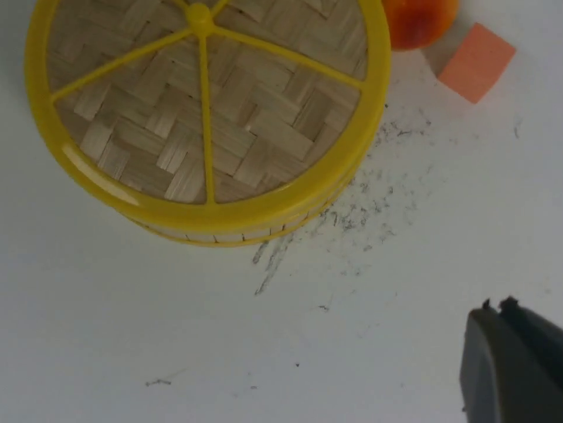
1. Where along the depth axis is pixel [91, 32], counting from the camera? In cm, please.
Approximately 31.7 centimeters.
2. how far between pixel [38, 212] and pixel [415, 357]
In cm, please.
It's about 29.3 centimeters.
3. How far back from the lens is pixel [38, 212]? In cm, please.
I'd estimate 39.4 centimeters.
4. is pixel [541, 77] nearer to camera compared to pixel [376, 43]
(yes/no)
no
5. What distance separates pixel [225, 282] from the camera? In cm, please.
Looks like 38.5 centimeters.
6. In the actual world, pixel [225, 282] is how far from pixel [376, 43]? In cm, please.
Roughly 19.2 centimeters.
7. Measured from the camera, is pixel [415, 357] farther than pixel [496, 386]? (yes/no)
yes
